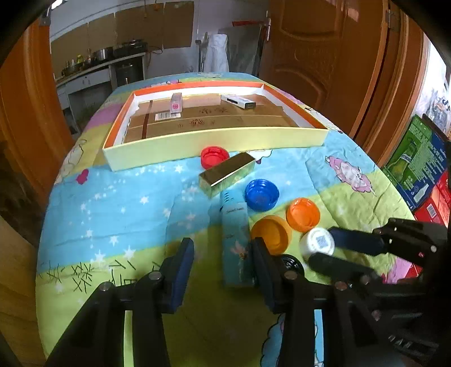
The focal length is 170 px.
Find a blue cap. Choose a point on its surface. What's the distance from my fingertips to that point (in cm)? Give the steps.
Where the fingertips would meet: pixel (223, 242), depth ≈ 13.1 cm
Blue cap: pixel (261, 195), depth ≈ 15.9 cm
Ahead = object depth − fingertip depth = 15.9 − 13.1 = 2.8 cm
Right of the fingertips ≈ 3.6 cm
Down from the fingertips ≈ -3.7 cm
Straight-line distance = √(ahead² + right² + down²) = √(2.8² + 3.6² + (-3.7)²) = 5.9 cm
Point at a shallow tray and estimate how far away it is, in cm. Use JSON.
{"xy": [214, 141], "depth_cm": 18.1}
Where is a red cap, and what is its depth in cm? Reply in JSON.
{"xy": [214, 155], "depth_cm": 18.2}
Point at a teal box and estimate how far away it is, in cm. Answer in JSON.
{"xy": [236, 240], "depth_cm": 12.1}
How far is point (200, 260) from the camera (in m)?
0.120
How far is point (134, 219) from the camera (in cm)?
13.4
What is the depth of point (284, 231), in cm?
13.2
